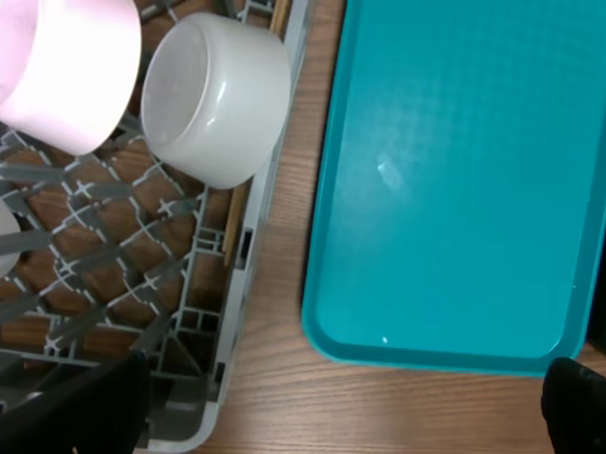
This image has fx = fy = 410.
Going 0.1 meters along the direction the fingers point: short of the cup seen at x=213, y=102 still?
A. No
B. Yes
B.
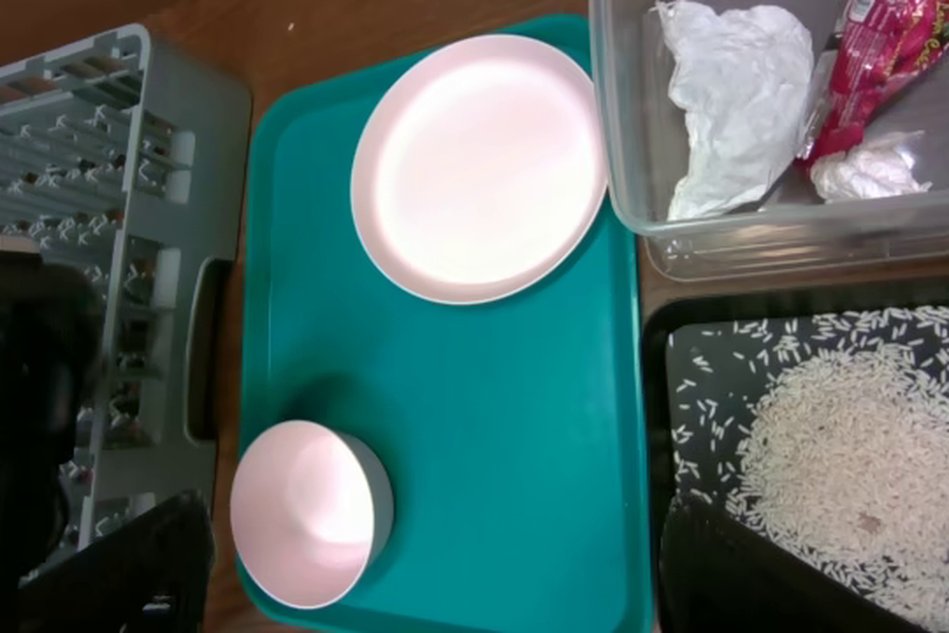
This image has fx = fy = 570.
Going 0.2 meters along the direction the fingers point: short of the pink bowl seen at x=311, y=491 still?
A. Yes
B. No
A.
